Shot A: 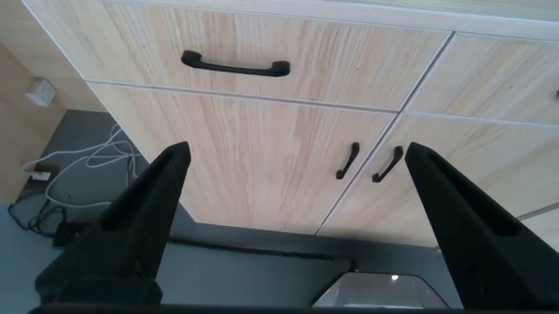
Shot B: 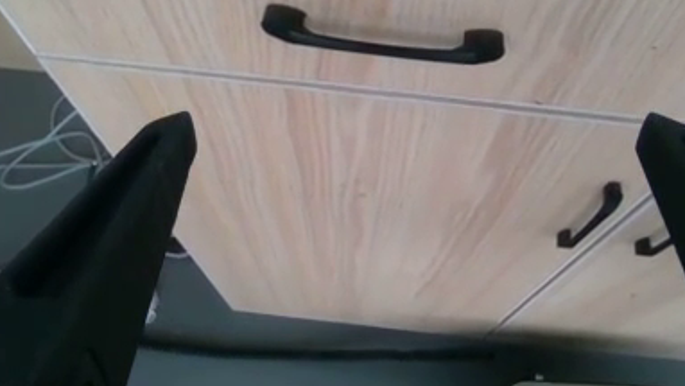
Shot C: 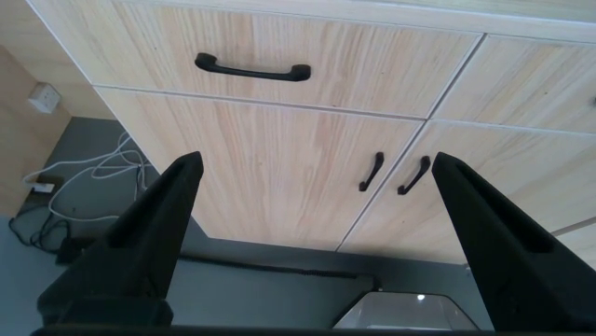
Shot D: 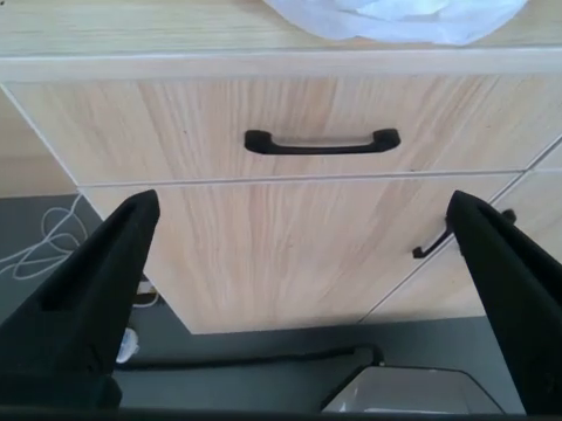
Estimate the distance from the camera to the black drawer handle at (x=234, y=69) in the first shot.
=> 340mm
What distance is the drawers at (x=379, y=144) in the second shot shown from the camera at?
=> 433mm
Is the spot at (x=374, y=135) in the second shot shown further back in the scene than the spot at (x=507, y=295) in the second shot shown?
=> no
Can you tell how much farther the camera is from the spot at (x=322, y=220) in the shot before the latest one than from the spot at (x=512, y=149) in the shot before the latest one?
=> 331mm
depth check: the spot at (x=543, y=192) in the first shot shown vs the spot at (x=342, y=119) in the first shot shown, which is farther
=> the spot at (x=543, y=192) in the first shot shown
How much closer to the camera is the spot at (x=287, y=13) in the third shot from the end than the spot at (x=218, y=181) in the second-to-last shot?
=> 318mm
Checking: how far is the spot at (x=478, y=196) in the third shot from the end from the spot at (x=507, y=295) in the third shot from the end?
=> 316mm
